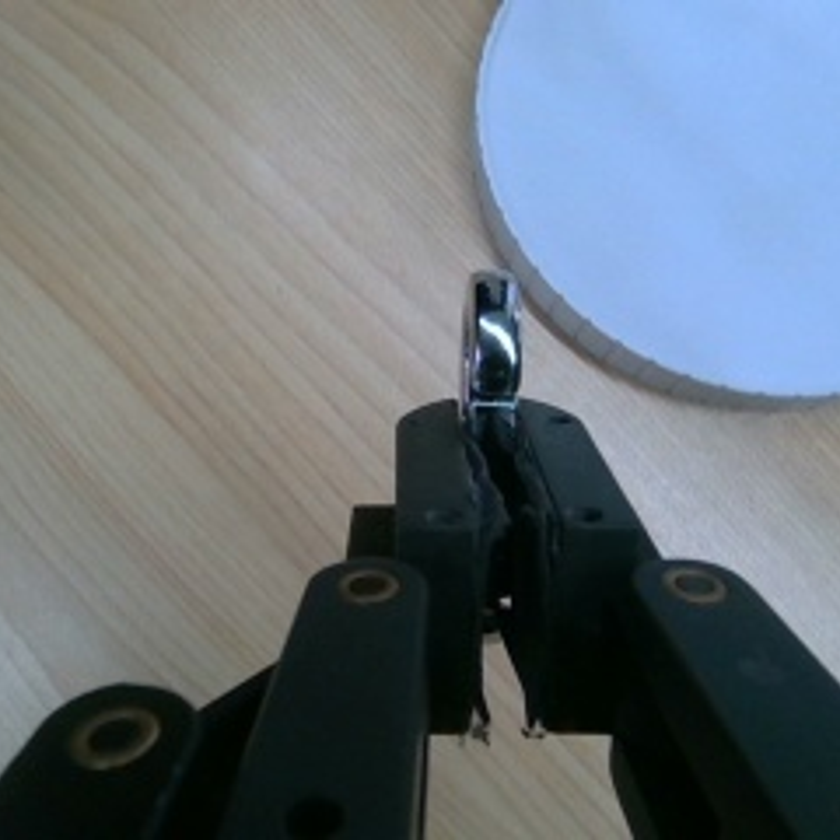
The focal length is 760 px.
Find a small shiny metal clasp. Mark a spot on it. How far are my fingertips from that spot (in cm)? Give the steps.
Where the fingertips would meet: pixel (478, 463), depth: about 11.2 cm
Small shiny metal clasp: pixel (488, 330), depth: about 9.9 cm
Forward = object depth - fingertip depth = 9.9 - 11.2 = -1.3 cm
Right of the fingertips: about 0.0 cm
Down from the fingertips: about -1.8 cm
Distance = sqrt(forward^2 + right^2 + down^2) = sqrt((-1.3)^2 + 0.0^2 + (-1.8)^2) = 2.2 cm
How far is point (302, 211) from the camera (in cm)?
22.8
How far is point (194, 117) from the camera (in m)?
0.235
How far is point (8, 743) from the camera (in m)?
0.197
